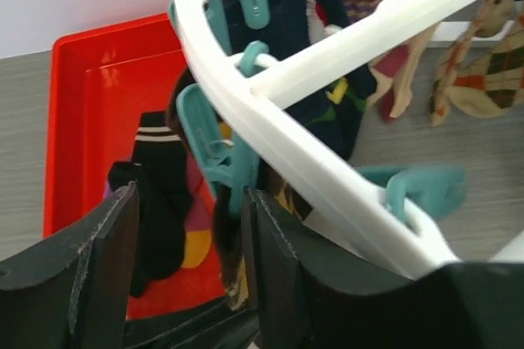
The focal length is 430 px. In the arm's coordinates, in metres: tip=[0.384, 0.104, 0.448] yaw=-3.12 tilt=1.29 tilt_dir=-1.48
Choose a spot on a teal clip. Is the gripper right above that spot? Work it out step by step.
Teal clip: pixel (206, 146)
Where the gripper would land: (282, 294)
Gap right in the image ≈ 0.002 m
Gap up in the image ≈ 0.025 m
Image right, in the arm's axes = (cos(yaw), sin(yaw)) = (cos(-3.12), sin(-3.12)) = (-1.000, -0.022)
Image up, in the arm's axes = (-sin(yaw), cos(yaw)) = (0.022, -1.000)
Move = gap right × image right + gap up × image up = 0.002 × (-1.000, -0.022) + 0.025 × (0.022, -1.000) = (-0.001, -0.025) m
Target = tip + move = (0.384, 0.104) + (-0.001, -0.025) = (0.383, 0.079) m
Distance to move = √((-0.001)² + (-0.025)²) = 0.025 m
Lined up (within 0.02 m)? 0.025 ≥ 0.02, so no
